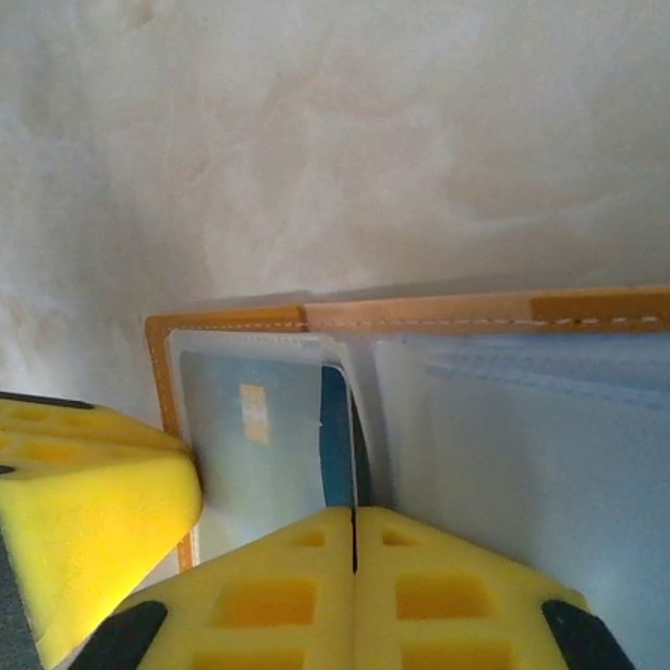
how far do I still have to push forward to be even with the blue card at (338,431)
10 millimetres.
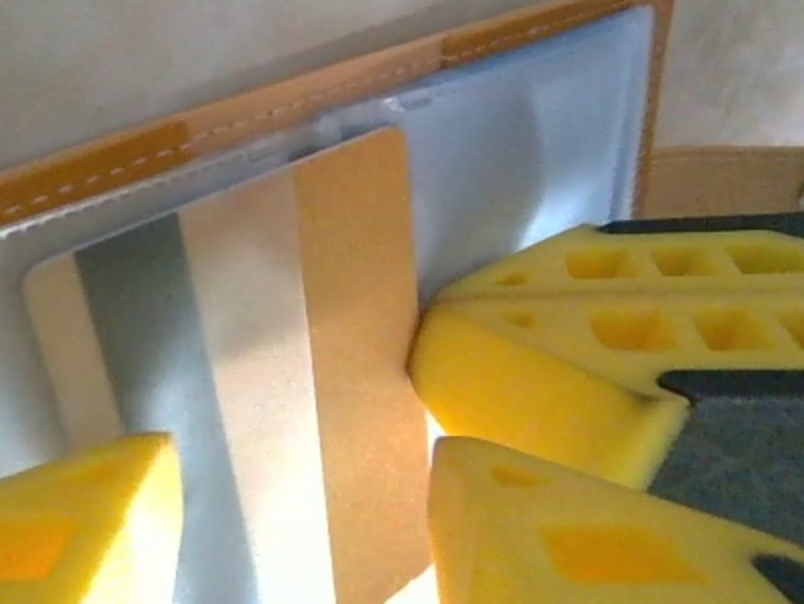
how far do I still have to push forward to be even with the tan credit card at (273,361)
15 millimetres.
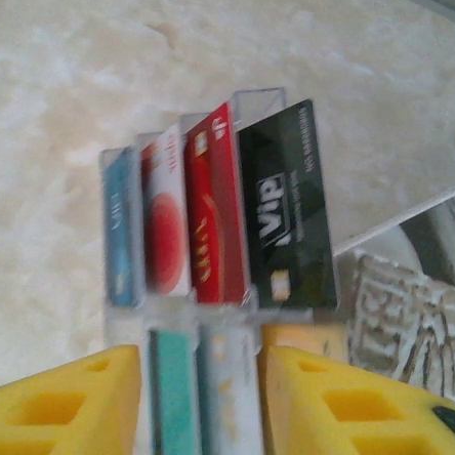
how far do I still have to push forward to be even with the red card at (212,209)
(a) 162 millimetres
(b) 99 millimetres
b
